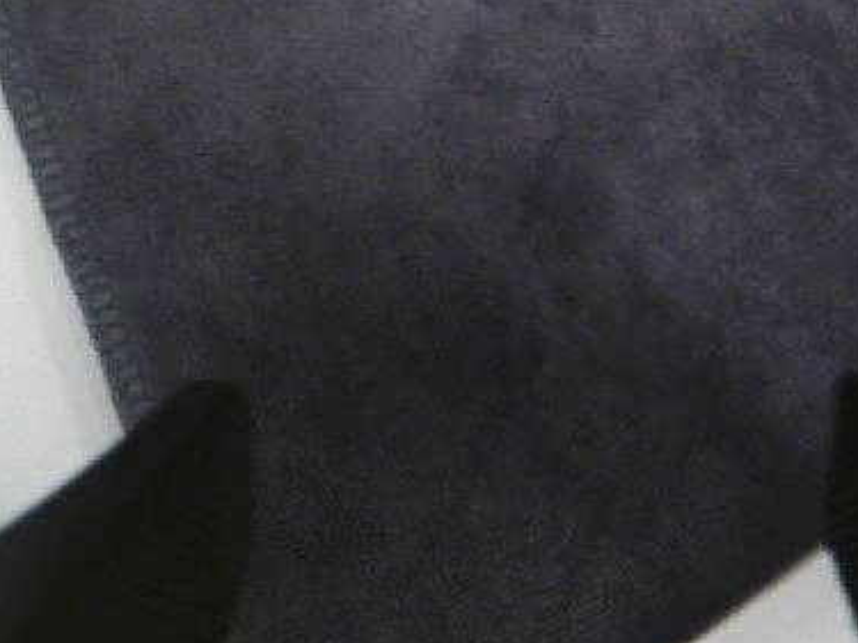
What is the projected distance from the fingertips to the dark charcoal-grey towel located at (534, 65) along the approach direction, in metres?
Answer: 0.118
